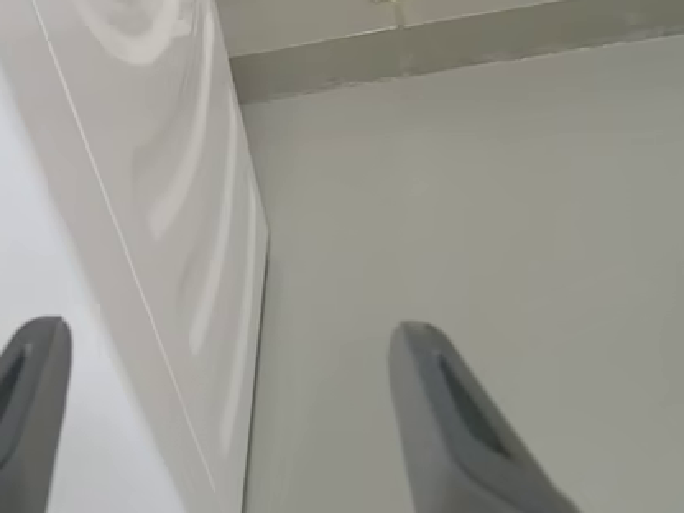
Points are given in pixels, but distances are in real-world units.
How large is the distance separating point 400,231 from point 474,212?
7.4cm

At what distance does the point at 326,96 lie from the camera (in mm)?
1084

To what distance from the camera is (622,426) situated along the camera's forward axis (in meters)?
0.597

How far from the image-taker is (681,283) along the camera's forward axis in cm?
70.0

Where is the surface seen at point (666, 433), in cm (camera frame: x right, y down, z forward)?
(21.6, 12.1, 58.7)

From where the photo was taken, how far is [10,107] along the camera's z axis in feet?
0.949

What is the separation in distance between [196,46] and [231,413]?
0.272 meters

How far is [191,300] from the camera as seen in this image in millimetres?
509

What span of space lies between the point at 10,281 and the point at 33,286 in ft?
0.035

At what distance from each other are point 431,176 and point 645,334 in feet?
0.986

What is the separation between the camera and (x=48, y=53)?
12.49 inches

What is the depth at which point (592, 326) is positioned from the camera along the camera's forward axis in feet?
2.222

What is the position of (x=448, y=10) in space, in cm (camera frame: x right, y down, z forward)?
(13.7, -31.4, 106.0)

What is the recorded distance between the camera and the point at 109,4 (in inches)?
15.54

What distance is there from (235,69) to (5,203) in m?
0.768

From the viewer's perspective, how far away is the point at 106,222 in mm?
372

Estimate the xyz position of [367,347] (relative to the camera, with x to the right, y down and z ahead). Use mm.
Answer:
(21, 81, 700)
